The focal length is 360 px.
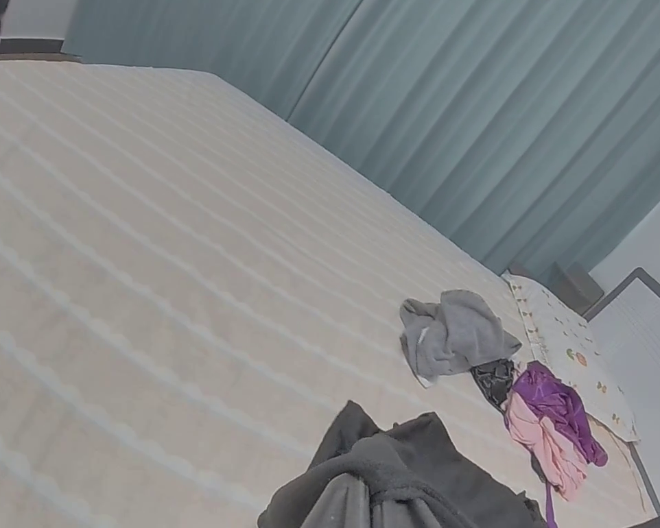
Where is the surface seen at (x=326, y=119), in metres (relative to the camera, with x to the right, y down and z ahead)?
(-0.027, -0.686, 1.645)

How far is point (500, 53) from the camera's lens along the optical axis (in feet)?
4.342

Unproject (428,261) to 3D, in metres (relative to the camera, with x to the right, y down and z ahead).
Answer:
(0.292, -0.010, 1.033)

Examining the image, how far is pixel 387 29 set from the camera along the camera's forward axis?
1414 mm

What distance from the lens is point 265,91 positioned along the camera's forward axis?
1.660 m

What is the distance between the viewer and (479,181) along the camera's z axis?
1.567 metres

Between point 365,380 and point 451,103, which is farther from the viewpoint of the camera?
point 451,103

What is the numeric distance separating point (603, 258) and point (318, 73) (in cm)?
169.5

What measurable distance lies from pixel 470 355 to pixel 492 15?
1477mm

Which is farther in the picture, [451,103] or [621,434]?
[451,103]

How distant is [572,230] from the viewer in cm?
153.8

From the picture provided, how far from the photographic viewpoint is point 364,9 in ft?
4.590

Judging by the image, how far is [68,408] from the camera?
0.841ft

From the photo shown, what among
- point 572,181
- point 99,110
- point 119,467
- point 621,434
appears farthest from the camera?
point 572,181

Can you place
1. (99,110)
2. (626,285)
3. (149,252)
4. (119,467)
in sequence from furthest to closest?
(626,285), (99,110), (149,252), (119,467)

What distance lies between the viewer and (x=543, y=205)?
5.020 ft

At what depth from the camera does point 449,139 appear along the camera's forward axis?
1533mm

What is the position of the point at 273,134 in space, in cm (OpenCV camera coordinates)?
(-19.1, -42.8, 115.5)

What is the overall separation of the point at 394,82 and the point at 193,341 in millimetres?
1495

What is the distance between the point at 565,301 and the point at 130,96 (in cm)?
185.5

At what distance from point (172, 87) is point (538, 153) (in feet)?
4.919

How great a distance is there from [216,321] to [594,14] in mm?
1870

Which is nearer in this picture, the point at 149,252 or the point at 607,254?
the point at 149,252
